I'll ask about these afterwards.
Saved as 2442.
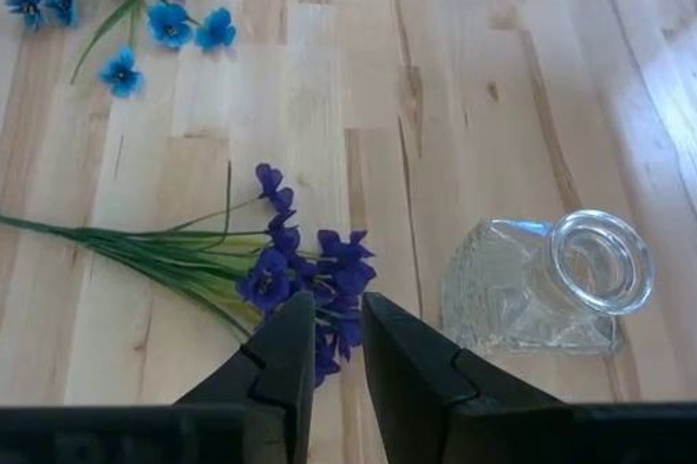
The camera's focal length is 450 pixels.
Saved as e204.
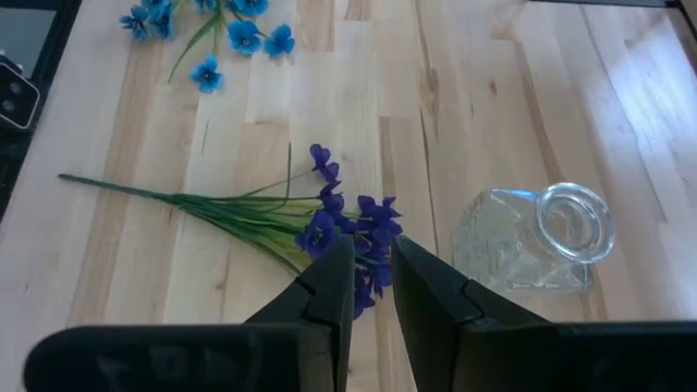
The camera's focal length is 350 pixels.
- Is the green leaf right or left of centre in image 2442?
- left
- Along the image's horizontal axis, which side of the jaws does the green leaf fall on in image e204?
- left
